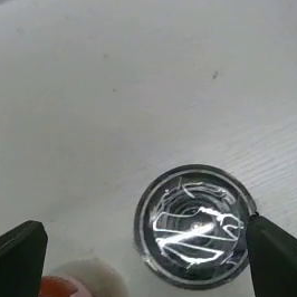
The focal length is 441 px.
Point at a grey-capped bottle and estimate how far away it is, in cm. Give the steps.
Pixel: (192, 227)
Edge pixels: (182, 287), (204, 166)
Apparent size = sqrt((204 - 182)**2 + (287 - 166)**2) = 123 px
Real size ~ 6.2 cm
Depth = focal length * real size / apparent size = 441 * 6.2 / 123 = 22.2 cm
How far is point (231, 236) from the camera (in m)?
0.215
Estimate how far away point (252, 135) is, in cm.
35.9
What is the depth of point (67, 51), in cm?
38.6
